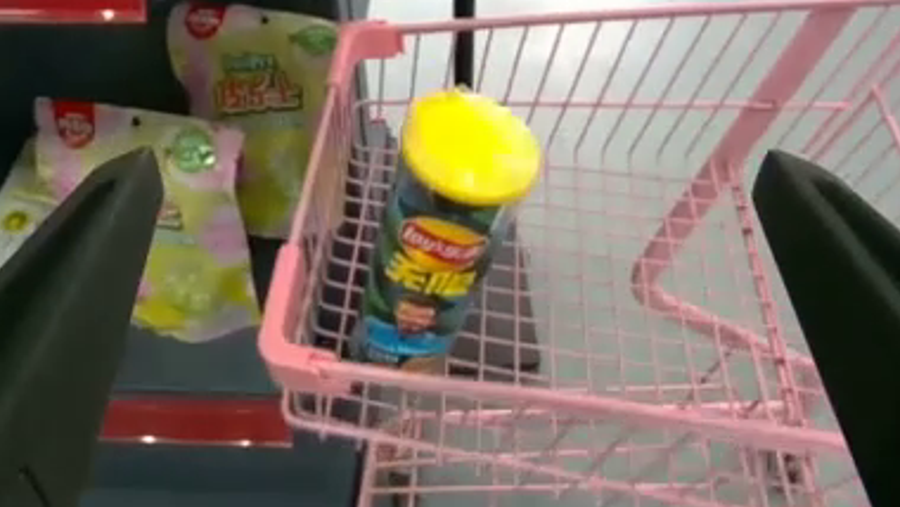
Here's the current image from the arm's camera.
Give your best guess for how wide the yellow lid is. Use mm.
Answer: 68 millimeters
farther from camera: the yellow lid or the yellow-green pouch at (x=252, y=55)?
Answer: the yellow-green pouch
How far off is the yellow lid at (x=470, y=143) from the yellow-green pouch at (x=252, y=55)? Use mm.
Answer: 343 millimeters
